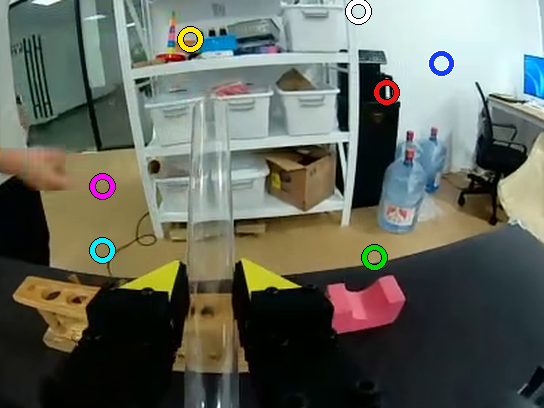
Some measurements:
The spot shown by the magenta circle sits 2.25 m from the camera.
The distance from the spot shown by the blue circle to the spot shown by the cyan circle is 2.75 m.
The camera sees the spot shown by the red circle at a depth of 1.67 m.
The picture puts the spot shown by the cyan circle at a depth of 1.52 m.
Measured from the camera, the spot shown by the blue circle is 1.74 m away.
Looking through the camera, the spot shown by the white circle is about 1.53 m away.
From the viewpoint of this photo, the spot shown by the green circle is 1.47 m away.
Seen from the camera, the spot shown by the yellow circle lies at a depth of 1.50 m.
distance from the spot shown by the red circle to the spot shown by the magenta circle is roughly 2.44 m
